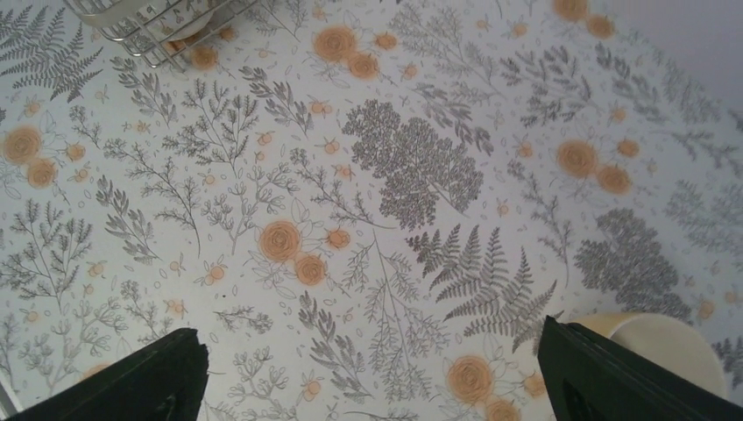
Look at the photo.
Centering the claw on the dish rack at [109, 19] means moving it 23 centimeters to the left and 8 centimeters up.
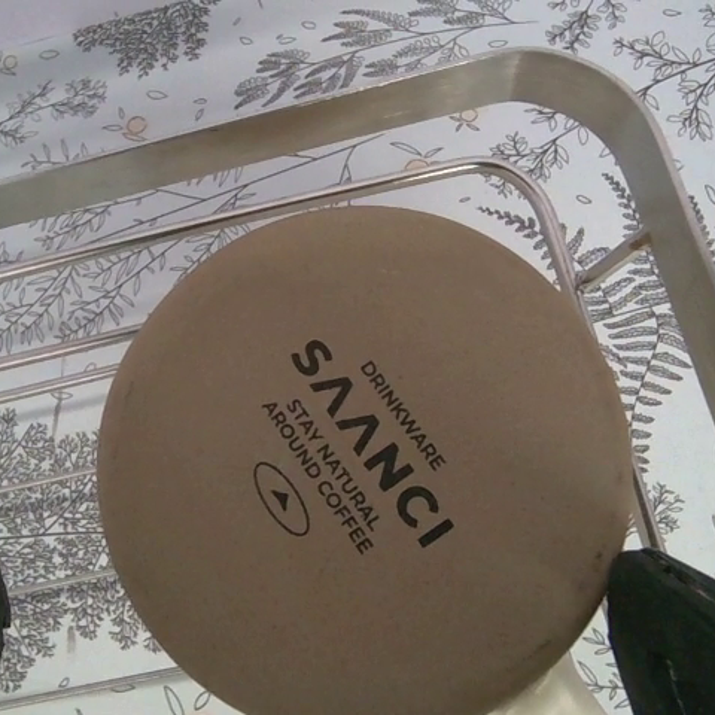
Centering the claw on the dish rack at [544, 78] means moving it 4 centimeters to the right and 7 centimeters up.
